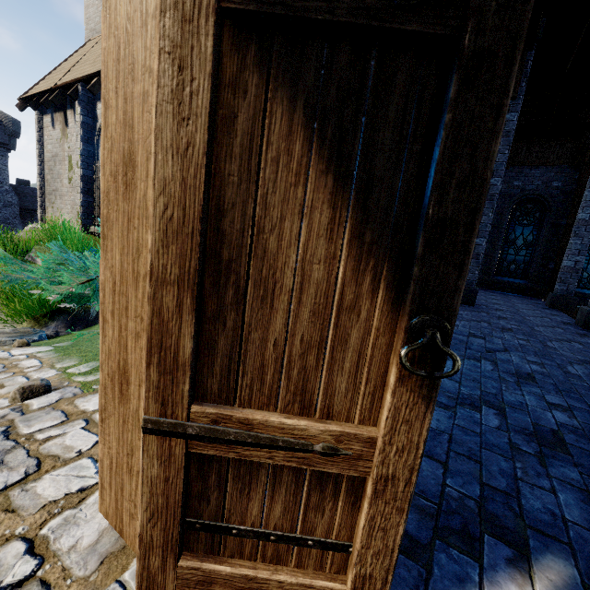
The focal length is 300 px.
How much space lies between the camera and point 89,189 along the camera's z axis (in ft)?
39.4

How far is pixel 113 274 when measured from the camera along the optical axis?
105 centimetres

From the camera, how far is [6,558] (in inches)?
42.6

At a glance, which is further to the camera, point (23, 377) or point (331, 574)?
point (23, 377)

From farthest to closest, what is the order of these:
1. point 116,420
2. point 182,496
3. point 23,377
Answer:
point 23,377, point 116,420, point 182,496

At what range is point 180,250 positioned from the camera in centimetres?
78

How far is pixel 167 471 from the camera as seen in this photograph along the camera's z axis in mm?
902

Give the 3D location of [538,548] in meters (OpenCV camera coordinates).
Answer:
(1.13, 1.18, 1.37)

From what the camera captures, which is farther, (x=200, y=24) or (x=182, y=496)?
(x=182, y=496)

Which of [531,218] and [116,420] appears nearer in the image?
[116,420]

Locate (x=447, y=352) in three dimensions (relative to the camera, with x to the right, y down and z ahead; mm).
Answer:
(389, 147, 753)

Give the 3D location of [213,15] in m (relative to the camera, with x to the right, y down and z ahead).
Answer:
(-0.19, -0.64, 0.67)

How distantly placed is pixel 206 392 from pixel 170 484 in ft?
1.04

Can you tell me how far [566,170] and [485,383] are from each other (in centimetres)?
1526

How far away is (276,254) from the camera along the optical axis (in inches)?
31.6

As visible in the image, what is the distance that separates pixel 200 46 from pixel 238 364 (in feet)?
2.64

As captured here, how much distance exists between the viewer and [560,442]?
7.39 ft

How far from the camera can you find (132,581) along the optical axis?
1044mm

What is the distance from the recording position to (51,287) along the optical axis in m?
2.08

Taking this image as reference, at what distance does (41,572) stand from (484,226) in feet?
32.8

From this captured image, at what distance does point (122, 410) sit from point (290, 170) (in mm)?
1047

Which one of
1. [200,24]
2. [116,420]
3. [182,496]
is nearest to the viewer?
[200,24]

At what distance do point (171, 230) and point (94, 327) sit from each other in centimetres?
441
